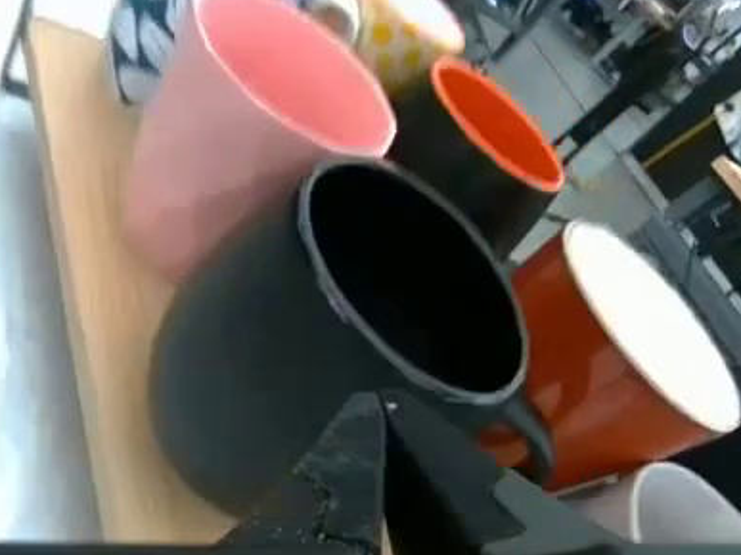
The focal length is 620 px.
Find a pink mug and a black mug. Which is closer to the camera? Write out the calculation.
Pink mug: pixel (263, 115), depth ≈ 19.4 cm
Black mug: pixel (332, 293), depth ≈ 14.2 cm
Depths: 14.2 < 19.4
Answer: black mug
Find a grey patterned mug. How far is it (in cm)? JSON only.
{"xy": [134, 37], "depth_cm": 27.7}
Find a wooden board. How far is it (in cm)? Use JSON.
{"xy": [152, 510], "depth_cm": 20.4}
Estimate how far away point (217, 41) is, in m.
0.232
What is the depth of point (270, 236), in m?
0.157
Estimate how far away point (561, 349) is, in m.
0.213
